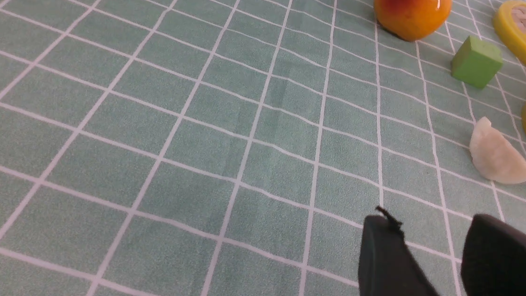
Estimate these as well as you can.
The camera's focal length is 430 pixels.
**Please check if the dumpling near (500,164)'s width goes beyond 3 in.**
no

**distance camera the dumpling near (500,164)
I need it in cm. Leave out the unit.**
33.9

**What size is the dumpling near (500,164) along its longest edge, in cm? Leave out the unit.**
5.4

